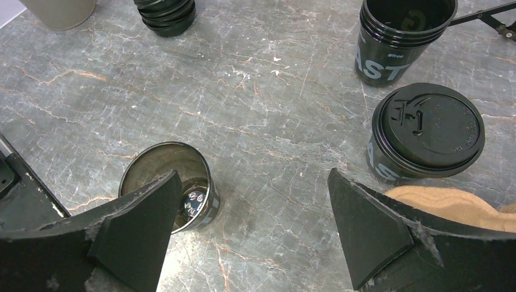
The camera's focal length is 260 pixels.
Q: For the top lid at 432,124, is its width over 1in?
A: yes
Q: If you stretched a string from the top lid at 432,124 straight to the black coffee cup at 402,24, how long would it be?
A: 6.6in
